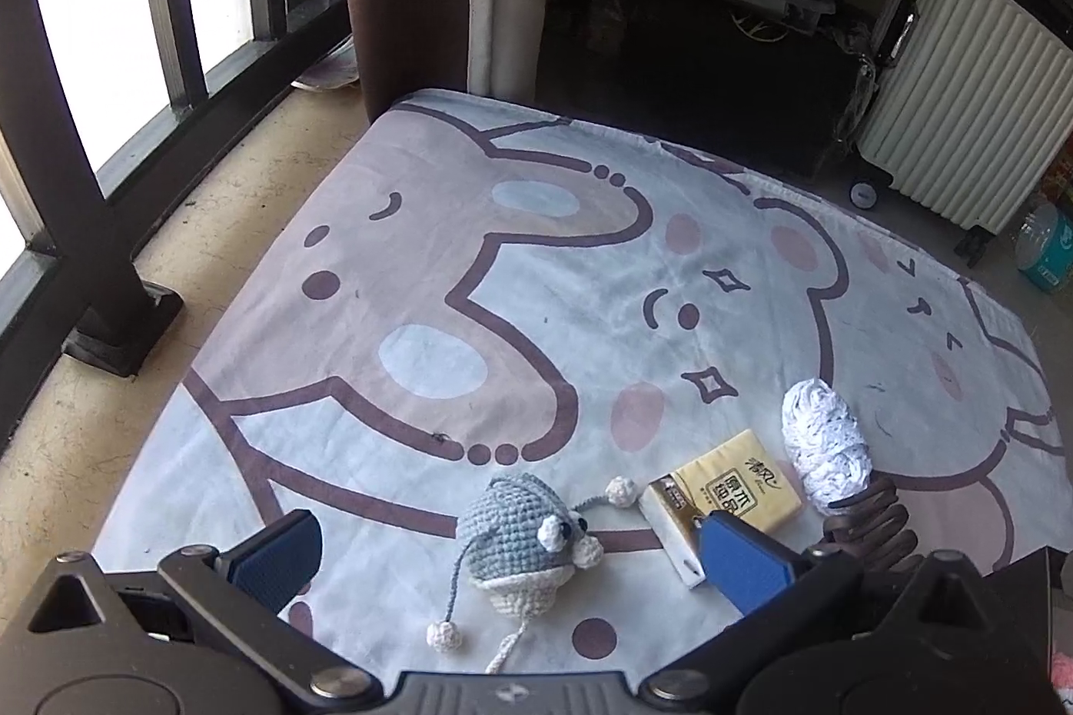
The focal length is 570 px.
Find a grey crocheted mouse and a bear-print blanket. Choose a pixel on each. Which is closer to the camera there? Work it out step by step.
Grey crocheted mouse: at (522, 540), depth ≈ 22.8 cm
Bear-print blanket: at (501, 287), depth ≈ 36.4 cm
Depths: 22.8 < 36.4
Answer: grey crocheted mouse
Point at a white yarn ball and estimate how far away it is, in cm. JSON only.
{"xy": [441, 634], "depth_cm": 23.4}
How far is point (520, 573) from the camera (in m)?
0.227
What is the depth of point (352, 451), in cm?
29.1
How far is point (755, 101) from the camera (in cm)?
69.7
